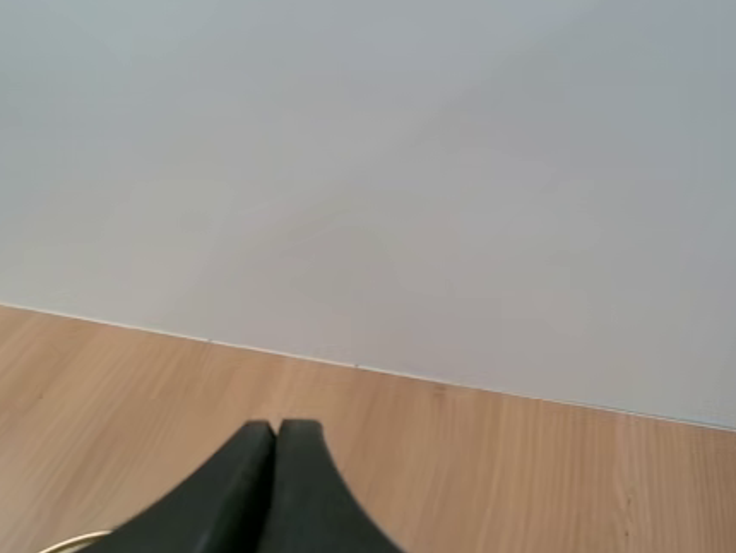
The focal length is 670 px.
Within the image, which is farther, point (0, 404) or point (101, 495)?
point (0, 404)

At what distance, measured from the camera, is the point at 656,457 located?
454 mm

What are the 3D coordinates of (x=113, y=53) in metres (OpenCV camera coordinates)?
(-0.160, -0.140, 0.411)

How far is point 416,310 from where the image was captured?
1.594 feet

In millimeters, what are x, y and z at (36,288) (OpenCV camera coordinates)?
(-313, 11, 618)

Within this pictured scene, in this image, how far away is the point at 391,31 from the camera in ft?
1.147

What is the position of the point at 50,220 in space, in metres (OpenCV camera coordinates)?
(-0.264, -0.047, 0.543)

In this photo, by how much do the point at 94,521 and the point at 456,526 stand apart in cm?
25.2

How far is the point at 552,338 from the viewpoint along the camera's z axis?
46.2cm

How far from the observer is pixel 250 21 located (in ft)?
1.212

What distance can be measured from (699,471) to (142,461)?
0.394m

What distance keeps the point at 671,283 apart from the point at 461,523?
0.201 meters

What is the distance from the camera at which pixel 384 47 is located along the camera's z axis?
357 millimetres

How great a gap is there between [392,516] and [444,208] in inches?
8.14

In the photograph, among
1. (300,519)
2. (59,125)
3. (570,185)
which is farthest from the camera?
(59,125)

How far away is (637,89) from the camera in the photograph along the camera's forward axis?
1.090 feet

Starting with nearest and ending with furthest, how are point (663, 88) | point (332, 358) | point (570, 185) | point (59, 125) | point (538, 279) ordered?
point (663, 88), point (570, 185), point (538, 279), point (59, 125), point (332, 358)

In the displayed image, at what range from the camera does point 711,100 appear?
0.325m

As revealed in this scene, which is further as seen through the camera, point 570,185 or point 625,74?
point 570,185

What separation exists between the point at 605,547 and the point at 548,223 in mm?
203

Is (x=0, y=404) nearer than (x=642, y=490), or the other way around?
(x=642, y=490)

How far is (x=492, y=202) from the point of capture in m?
0.403

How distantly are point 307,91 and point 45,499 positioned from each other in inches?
13.85
